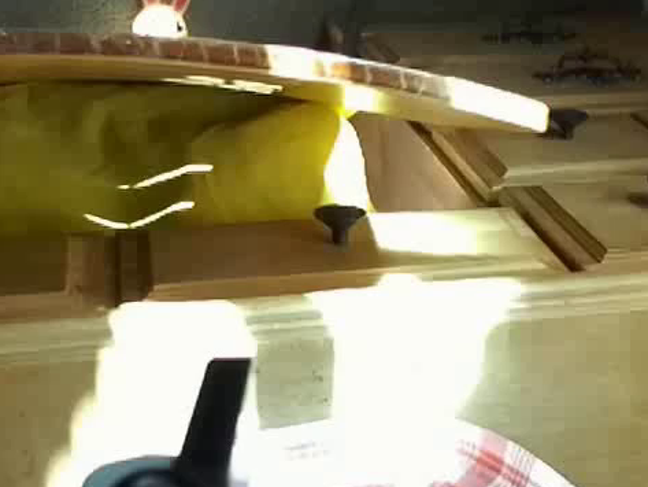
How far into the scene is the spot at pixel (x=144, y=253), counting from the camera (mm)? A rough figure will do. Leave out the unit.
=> 576
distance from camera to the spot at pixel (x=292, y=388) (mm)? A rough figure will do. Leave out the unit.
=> 520
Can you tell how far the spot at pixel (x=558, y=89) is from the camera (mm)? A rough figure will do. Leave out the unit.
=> 921
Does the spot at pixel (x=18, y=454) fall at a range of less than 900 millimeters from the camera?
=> Yes
